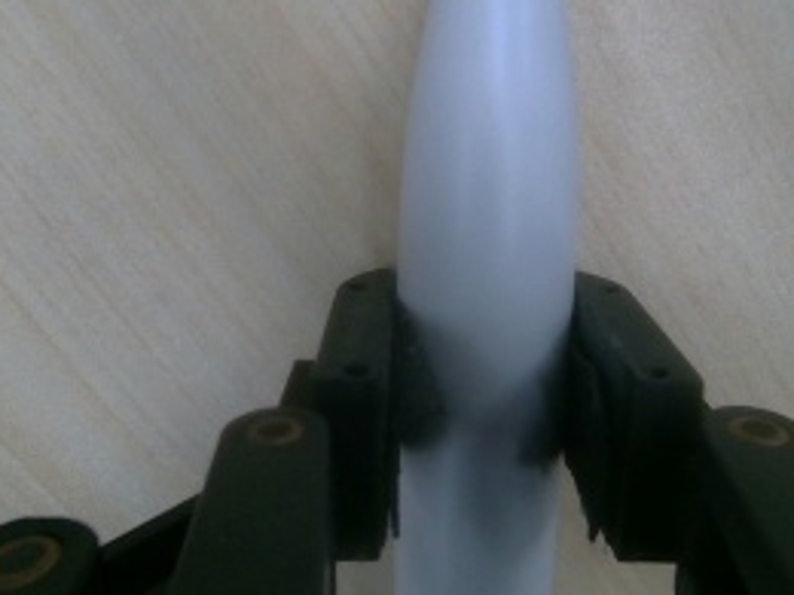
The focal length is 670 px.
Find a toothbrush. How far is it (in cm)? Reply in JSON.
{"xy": [490, 166], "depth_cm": 7.7}
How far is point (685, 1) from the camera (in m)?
0.100
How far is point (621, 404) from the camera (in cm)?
7.4
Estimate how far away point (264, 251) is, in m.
0.111
